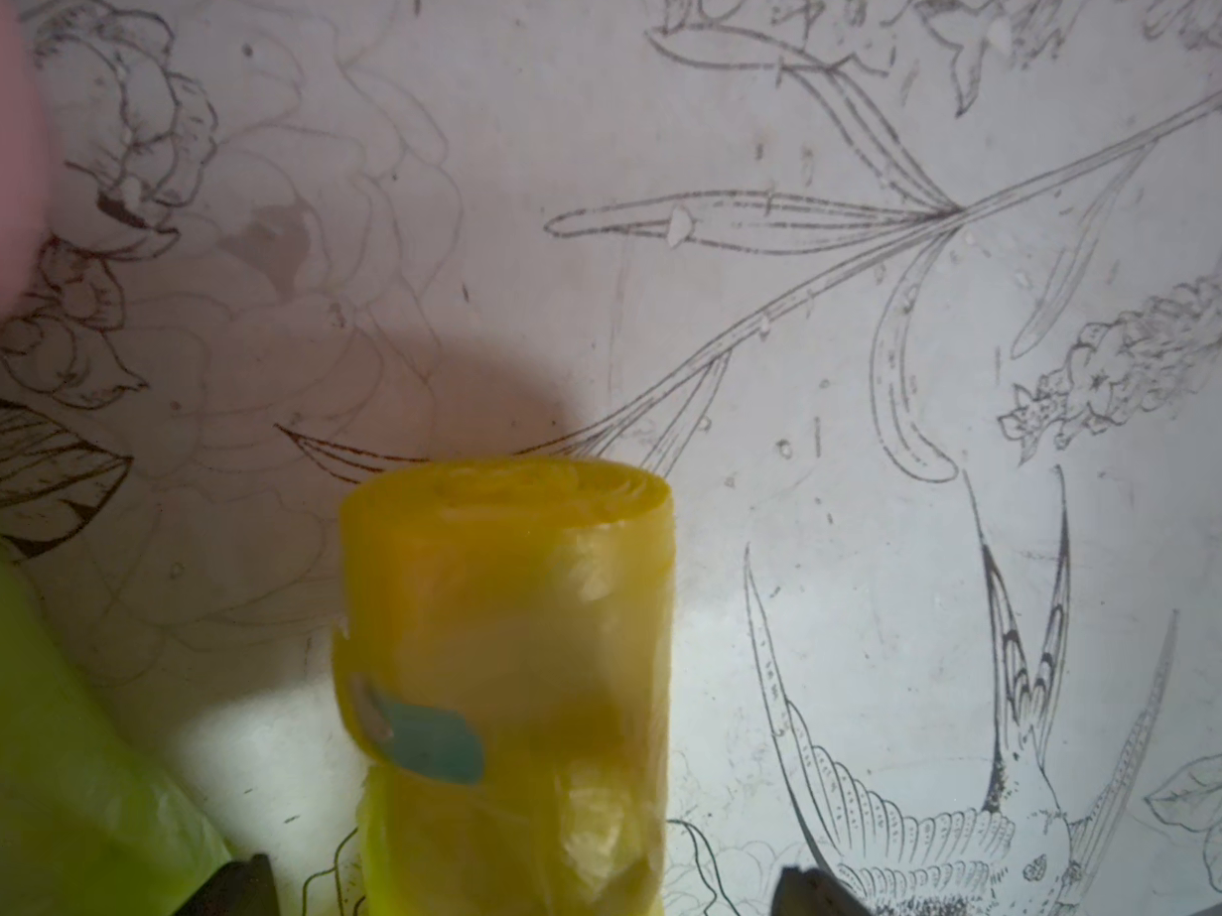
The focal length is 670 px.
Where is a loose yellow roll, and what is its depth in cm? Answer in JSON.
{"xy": [504, 663], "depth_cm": 8.6}
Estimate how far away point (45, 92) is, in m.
0.10
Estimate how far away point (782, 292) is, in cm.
12.8
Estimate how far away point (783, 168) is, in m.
0.12
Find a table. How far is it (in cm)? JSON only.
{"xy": [950, 353], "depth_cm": 13.9}
